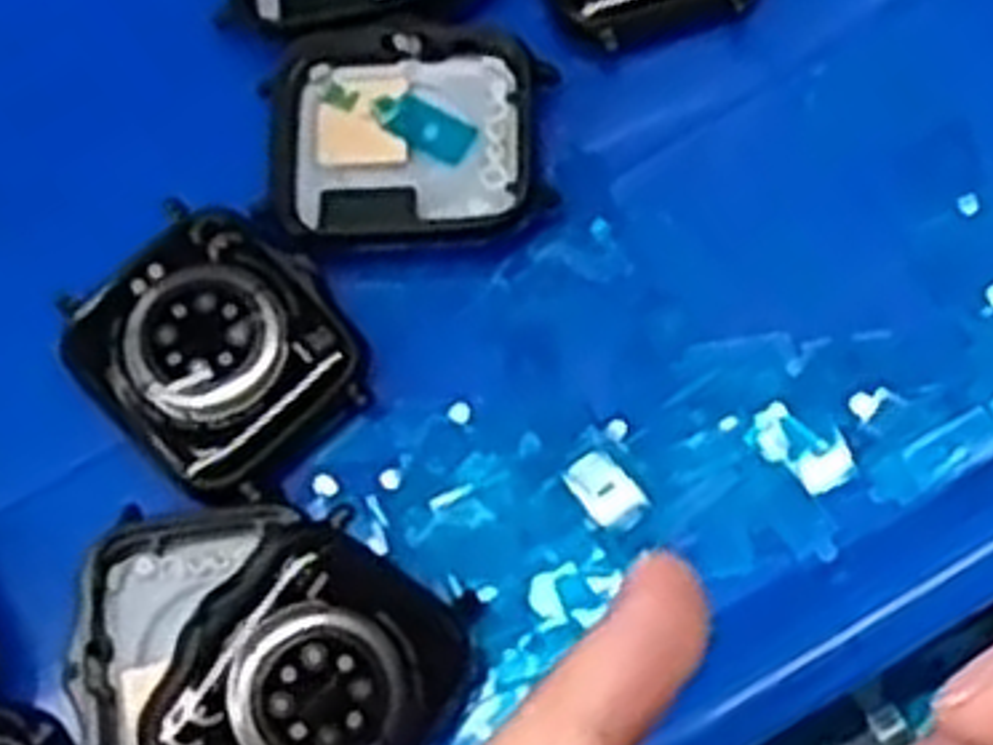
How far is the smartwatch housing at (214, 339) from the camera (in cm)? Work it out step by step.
Edges: (131, 256), (305, 456)
True span ≈ 4.1 cm
Span in pixels = sqrt((305 - 131)^2 + (456 - 256)^2) = 265 px
Focal length ≈ 1760 px
Depth = focal length * true span / span in pixels = 1760 * 4.1 / 265 = 27.2 cm
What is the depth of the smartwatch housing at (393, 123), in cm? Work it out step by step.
Edges: (269, 139), (539, 139)
True span ≈ 4.4 cm
Span in pixels = 539 - 269 = 270 px
Depth = focal length * true span / span in pixels = 1760 * 4.4 / 270 = 28.7 cm
